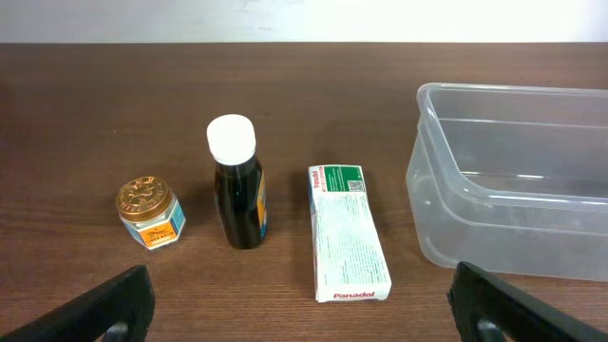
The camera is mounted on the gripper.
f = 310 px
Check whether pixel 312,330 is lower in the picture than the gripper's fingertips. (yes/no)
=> yes
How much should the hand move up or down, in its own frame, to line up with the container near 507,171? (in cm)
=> down: 7.0 centimetres
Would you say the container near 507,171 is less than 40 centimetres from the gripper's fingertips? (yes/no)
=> yes
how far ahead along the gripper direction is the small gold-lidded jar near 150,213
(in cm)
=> around 12.1 centimetres
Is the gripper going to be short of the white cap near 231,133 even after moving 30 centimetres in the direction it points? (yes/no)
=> no
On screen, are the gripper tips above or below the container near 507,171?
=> below
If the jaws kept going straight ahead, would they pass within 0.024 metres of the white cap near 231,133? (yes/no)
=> no
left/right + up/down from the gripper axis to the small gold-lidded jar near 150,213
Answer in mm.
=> left: 115 millimetres, then down: 56 millimetres
